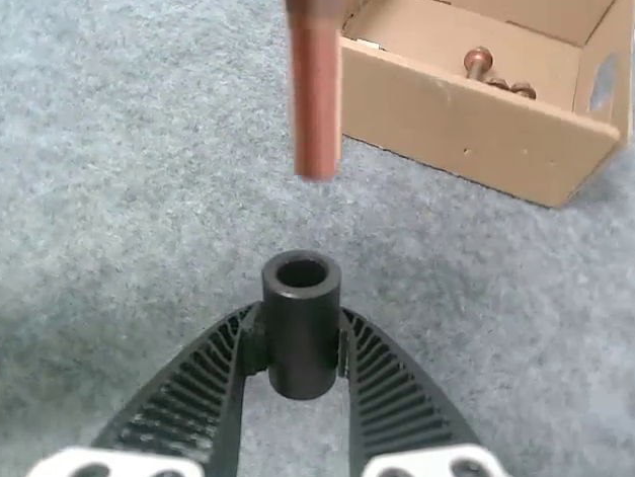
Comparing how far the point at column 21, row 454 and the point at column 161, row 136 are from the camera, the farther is the point at column 161, row 136.
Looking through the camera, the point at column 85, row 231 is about 25.9 centimetres away.
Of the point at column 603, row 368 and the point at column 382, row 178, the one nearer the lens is the point at column 603, row 368.
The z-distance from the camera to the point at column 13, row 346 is 22.4 centimetres.
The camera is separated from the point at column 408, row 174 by 29.8 centimetres.
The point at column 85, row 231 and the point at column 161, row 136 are 8.0 centimetres apart.
